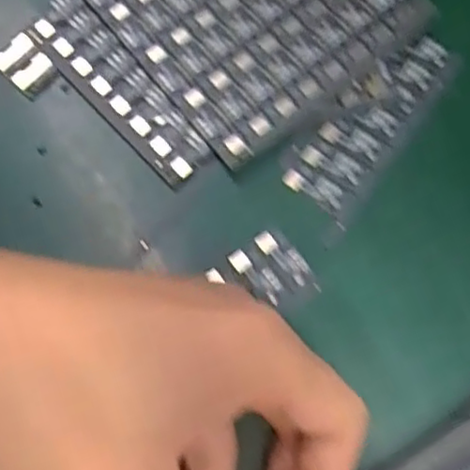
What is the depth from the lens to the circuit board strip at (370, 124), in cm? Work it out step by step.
Edges: (431, 34), (310, 201)
Physical size parallel to the image plane: about 8.1 cm
Size in the image = sqrt((431 - 310)^2 + (201 - 34)^2) = 206 px
Focal length: about 660 px
Depth = focal length * physical size / size in the image = 660 * 8.1 / 206 = 26.0 cm
